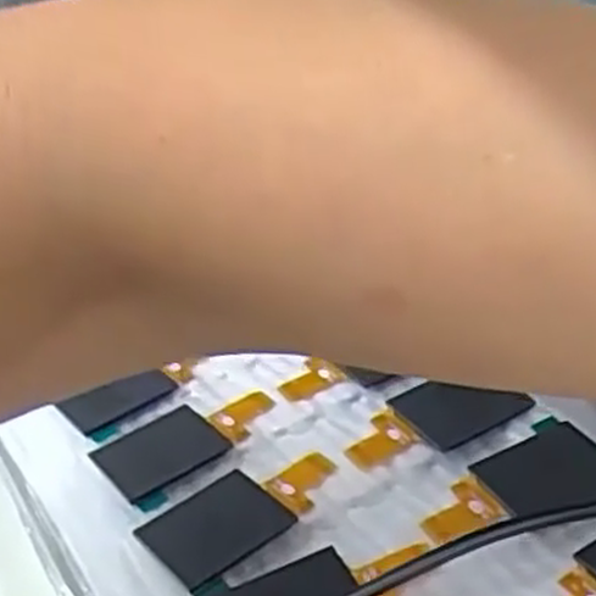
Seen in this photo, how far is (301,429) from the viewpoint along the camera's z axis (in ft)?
0.877

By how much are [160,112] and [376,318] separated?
4.5cm

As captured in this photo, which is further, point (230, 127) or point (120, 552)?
point (120, 552)

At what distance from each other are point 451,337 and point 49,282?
0.063 m

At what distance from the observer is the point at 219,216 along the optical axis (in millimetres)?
145

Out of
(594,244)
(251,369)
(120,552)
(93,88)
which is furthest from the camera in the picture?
(251,369)

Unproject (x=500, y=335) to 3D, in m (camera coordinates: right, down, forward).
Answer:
(0.031, 0.006, 0.144)

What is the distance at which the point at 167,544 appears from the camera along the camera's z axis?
233mm

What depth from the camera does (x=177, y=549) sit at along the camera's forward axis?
0.231 meters

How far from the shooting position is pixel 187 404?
0.935ft

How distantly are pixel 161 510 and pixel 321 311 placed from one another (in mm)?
116

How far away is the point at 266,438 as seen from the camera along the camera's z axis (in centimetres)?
26.5

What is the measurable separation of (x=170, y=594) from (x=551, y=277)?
0.131 metres

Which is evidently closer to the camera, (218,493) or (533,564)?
(533,564)

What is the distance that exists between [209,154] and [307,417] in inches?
5.49

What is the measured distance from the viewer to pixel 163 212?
146 millimetres

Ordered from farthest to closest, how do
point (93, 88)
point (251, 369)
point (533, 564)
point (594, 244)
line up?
1. point (251, 369)
2. point (533, 564)
3. point (93, 88)
4. point (594, 244)

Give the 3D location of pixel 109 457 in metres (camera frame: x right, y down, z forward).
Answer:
(-0.053, 0.045, 0.267)

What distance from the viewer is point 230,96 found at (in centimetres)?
14.3

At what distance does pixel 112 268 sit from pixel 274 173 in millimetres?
30

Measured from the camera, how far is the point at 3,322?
0.484 feet

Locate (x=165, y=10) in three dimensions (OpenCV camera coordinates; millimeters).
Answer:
(-21, -46, 156)
